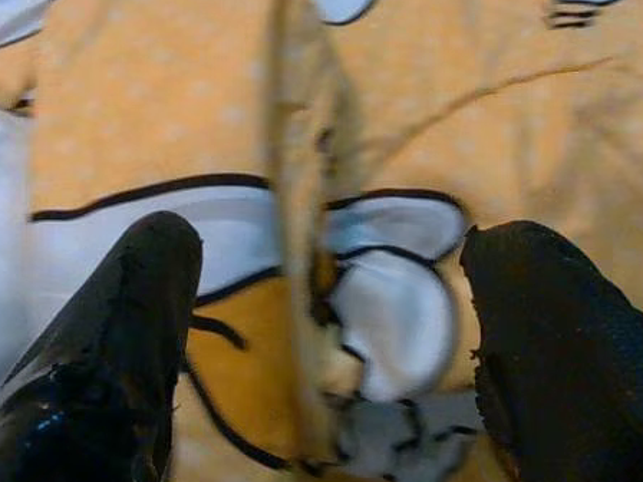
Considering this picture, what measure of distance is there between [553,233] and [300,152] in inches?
8.62

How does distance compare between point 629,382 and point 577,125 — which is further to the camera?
point 577,125

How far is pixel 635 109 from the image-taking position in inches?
15.05

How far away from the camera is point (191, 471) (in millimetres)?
269

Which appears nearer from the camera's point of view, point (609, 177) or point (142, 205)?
point (142, 205)

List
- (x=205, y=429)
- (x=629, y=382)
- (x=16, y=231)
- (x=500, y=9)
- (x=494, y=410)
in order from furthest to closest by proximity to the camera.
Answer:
1. (x=500, y=9)
2. (x=16, y=231)
3. (x=205, y=429)
4. (x=494, y=410)
5. (x=629, y=382)

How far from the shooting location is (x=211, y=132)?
278mm

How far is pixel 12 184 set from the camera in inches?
14.04

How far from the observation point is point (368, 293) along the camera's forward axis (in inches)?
13.62

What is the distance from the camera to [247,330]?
10.72 inches

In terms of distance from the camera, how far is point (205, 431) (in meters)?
0.270

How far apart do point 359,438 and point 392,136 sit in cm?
19.2

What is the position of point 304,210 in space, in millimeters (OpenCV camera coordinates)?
(-9, -16, 297)

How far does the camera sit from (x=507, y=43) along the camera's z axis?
15.97 inches

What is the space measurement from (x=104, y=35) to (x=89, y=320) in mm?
327

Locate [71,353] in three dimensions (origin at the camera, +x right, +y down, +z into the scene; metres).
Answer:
(-0.027, 0.012, 0.063)

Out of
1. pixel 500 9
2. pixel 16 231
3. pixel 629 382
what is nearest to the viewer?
pixel 629 382

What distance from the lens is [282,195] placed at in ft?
0.946

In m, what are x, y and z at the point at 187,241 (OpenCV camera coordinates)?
(-0.024, 0.000, 0.102)

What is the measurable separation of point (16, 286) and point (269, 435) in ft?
0.544

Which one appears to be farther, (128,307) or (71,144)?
(71,144)

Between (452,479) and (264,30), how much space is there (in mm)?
379
